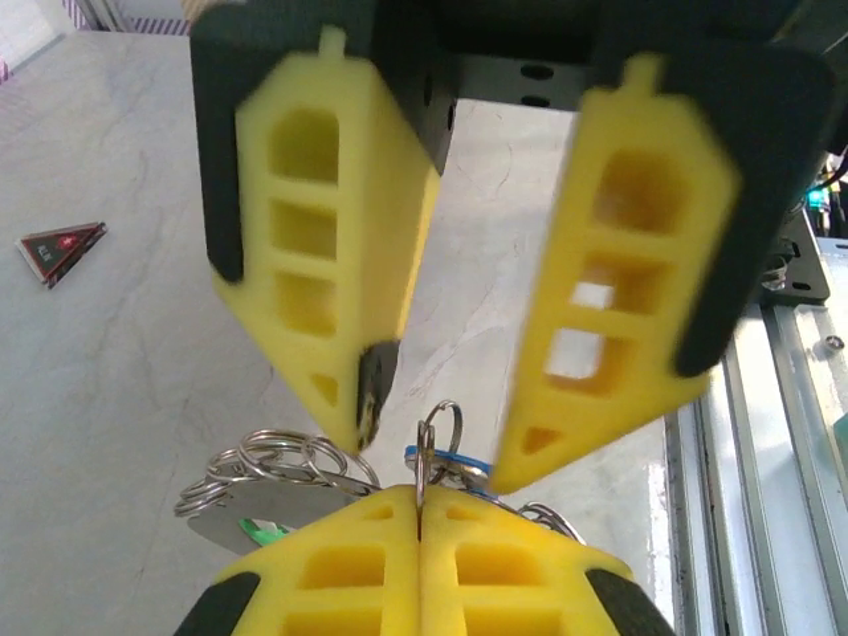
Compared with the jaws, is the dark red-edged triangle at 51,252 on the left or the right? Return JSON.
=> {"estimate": "left"}
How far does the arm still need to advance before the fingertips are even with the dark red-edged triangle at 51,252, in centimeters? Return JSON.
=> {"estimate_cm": 31}
